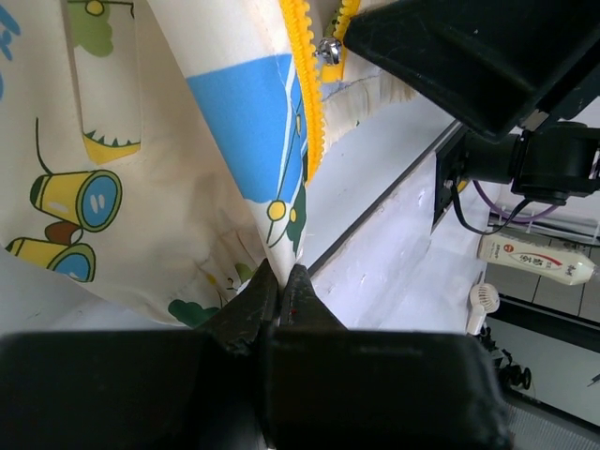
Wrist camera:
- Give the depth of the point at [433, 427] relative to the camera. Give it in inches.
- I'd estimate 1.1 inches.
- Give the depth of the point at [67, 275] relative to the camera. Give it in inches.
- I'd estimate 4.8 inches.
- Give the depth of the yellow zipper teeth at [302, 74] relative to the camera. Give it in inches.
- I'd estimate 4.1 inches.
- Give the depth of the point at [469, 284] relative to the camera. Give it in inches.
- I'd estimate 30.9 inches.
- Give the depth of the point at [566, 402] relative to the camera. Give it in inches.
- I'd estimate 136.5 inches.
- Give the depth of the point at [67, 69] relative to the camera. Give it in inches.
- I'd estimate 4.4 inches.
